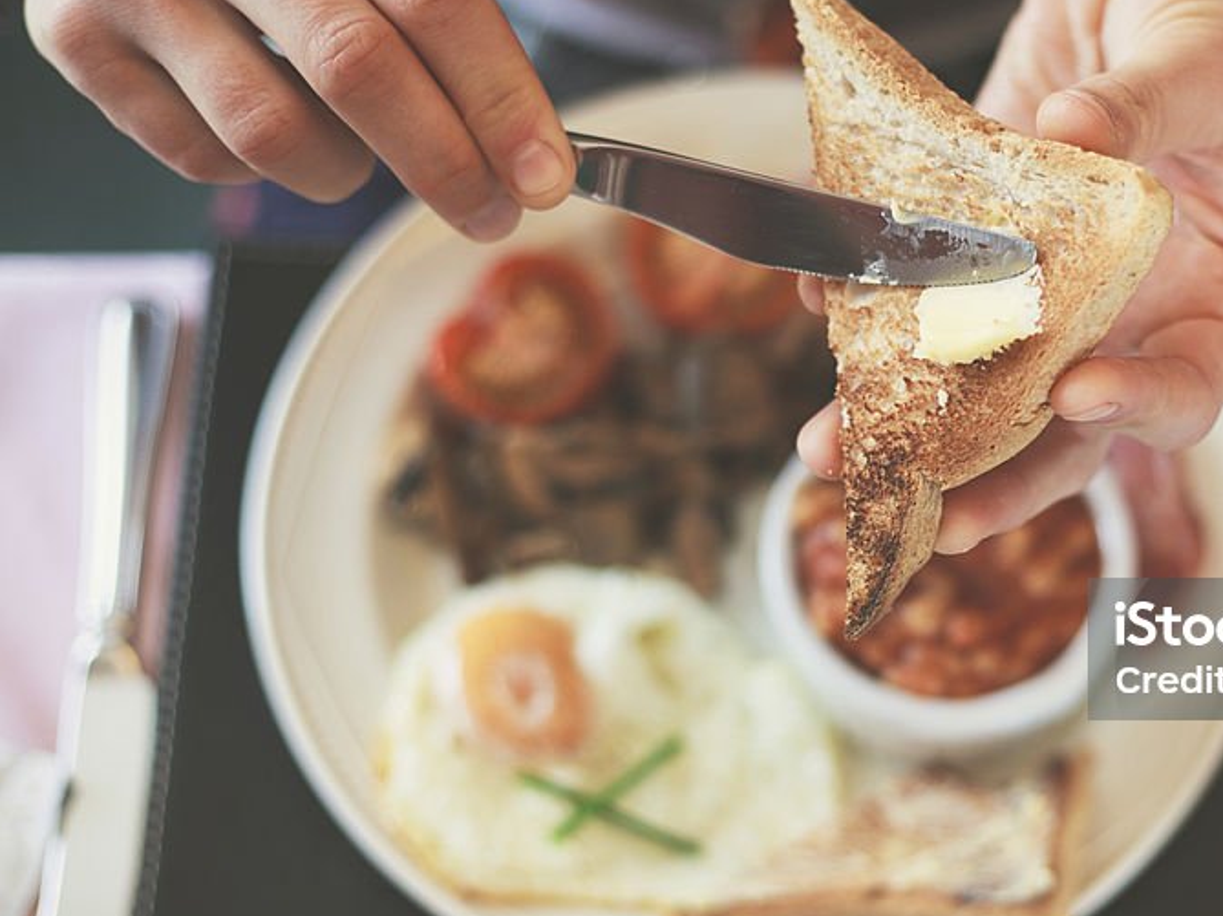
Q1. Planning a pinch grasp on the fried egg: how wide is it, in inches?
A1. 4.9

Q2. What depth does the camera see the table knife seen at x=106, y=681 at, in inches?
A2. 22.4

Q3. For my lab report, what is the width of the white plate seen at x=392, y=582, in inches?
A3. 10.5

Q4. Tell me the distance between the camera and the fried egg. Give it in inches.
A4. 23.0

